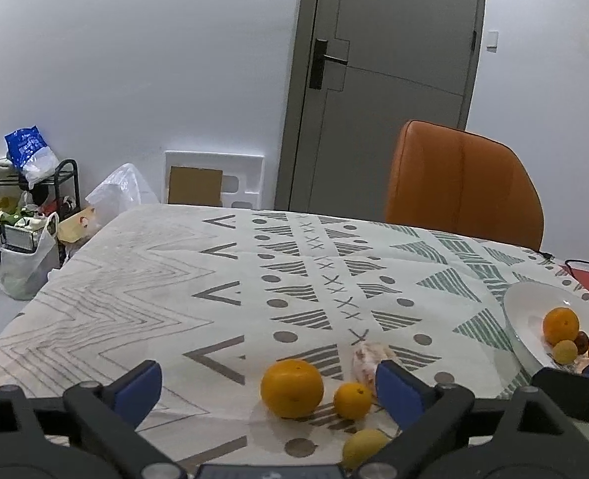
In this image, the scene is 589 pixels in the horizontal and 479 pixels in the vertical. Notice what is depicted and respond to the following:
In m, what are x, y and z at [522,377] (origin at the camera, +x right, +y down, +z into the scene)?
(0.211, 0.118, 0.273)

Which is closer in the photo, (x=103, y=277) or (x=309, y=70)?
(x=103, y=277)

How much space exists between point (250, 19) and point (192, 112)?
0.508 meters

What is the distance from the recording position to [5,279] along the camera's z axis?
1.311 m

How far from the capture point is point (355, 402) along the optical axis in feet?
0.708

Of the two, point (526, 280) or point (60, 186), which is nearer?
point (526, 280)

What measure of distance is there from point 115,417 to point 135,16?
1.815 meters

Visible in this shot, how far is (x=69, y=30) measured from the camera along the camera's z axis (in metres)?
1.332

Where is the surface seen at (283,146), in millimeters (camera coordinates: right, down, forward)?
(-46, -434, 1688)

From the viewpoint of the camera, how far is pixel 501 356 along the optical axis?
0.298 m

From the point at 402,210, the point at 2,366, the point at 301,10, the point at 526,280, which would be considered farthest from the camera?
the point at 301,10

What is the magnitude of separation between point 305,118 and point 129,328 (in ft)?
5.006

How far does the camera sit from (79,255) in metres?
0.359

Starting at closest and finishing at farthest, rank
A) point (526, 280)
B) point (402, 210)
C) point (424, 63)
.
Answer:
point (526, 280)
point (402, 210)
point (424, 63)

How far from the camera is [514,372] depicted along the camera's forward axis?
278 millimetres

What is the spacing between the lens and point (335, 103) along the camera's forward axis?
1.623 meters

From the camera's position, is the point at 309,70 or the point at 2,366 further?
the point at 309,70

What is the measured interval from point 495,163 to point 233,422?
2.922 ft

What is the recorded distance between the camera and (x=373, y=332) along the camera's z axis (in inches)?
11.96

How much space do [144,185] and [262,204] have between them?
567mm

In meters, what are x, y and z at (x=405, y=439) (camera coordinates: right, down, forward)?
(0.025, 0.042, 0.069)

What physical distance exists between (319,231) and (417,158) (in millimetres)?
386

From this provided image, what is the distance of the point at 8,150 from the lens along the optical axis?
1.315 metres
